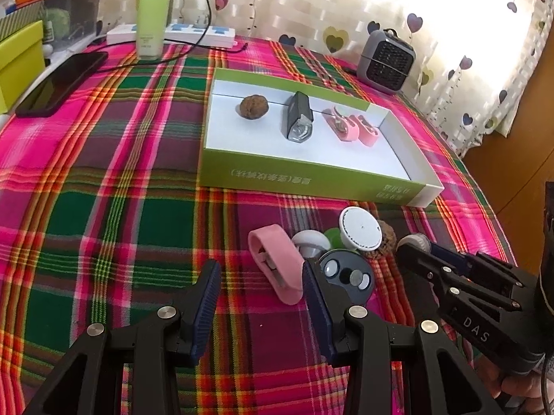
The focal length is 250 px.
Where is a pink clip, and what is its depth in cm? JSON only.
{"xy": [275, 262], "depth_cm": 13.2}
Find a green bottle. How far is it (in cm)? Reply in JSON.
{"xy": [152, 13], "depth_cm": 24.7}
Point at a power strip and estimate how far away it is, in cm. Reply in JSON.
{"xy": [181, 36], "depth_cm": 35.5}
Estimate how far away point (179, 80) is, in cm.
27.1
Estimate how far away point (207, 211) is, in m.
0.168
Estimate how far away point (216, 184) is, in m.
0.176
